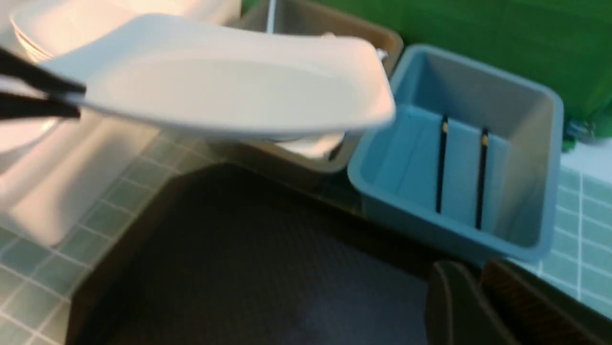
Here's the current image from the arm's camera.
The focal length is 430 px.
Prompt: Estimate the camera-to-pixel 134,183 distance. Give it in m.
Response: 0.557 m.

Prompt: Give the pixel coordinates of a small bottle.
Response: Not found.

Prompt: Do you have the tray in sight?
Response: Yes.

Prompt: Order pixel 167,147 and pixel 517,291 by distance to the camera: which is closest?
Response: Pixel 517,291.

